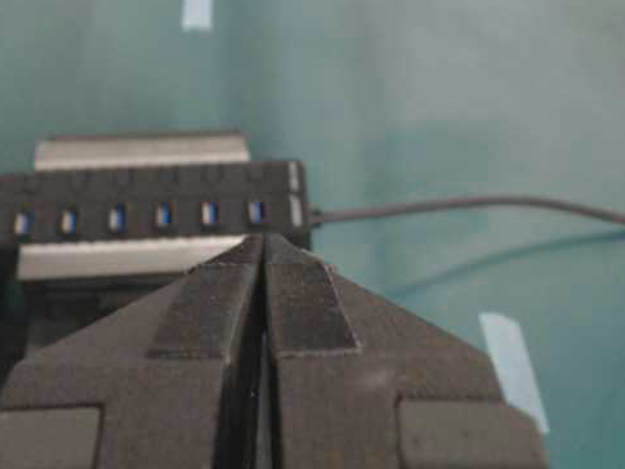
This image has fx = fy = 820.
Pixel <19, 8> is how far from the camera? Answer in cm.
55
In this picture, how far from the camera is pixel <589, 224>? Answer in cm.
45
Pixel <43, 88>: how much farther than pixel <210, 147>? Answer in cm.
10
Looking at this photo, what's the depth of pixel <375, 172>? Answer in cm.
47
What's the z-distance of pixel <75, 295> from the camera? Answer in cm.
36
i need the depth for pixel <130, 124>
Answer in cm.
49
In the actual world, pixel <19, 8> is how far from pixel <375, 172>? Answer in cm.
28
